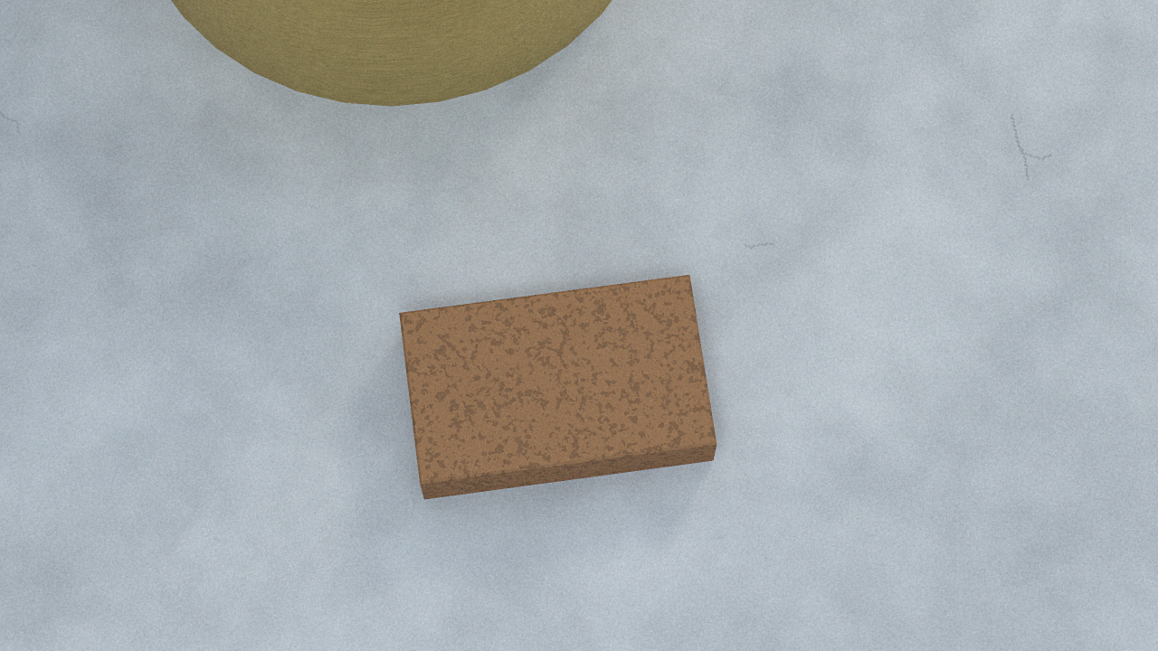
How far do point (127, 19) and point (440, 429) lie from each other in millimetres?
196

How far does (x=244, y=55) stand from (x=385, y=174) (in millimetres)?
64

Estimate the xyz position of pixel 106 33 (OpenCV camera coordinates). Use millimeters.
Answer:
(-168, -104, 870)

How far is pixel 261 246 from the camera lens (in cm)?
84.7

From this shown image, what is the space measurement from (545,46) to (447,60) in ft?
0.14

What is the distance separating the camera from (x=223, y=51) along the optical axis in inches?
34.09

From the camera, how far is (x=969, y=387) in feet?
2.73

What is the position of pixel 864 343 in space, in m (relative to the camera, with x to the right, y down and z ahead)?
(0.097, 0.006, 0.836)

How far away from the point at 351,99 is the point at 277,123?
1.09 inches

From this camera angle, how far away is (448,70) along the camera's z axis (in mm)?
837

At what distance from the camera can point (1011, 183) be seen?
853 mm

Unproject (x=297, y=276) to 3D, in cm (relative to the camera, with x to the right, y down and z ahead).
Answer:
(-9.7, -1.7, 84.4)

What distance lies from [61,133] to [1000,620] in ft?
1.19

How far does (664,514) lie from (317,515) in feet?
0.38

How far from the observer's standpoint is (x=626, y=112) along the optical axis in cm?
86.1

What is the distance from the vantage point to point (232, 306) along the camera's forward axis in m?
0.84

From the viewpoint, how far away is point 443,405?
805 millimetres

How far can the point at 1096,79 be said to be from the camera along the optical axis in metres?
0.86
